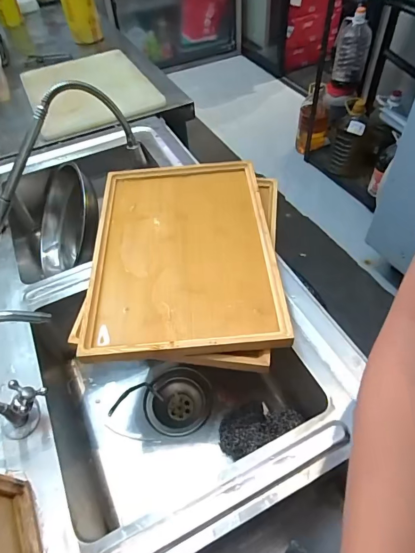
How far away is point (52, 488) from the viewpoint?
1.323ft

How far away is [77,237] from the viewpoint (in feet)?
2.706

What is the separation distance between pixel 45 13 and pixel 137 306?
150.4 cm

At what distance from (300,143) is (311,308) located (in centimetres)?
189.6

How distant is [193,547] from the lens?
35.8cm

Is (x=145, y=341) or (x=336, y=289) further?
(x=336, y=289)

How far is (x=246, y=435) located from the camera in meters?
0.527

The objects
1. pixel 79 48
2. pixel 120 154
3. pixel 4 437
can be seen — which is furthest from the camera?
pixel 79 48

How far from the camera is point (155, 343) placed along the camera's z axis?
1.480ft

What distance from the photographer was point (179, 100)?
94.0 cm

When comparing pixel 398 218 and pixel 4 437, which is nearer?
pixel 4 437

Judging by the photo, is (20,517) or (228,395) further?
(228,395)

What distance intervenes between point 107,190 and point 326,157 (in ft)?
5.757

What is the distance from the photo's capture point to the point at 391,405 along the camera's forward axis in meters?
0.255

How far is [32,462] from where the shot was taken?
1.367 ft

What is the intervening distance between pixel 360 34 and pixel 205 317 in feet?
7.303

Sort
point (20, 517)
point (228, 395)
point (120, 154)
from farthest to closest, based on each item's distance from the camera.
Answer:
1. point (120, 154)
2. point (228, 395)
3. point (20, 517)

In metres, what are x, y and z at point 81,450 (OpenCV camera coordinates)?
(-0.189, 0.261, 0.560)

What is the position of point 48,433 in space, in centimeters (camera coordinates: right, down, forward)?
(-18.8, 18.7, 44.3)

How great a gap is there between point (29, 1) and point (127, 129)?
1158mm

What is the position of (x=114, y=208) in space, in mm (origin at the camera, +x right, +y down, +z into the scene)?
(-154, -113, 621)

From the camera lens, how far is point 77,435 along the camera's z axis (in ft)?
1.895

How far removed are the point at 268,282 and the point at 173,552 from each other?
32.5cm
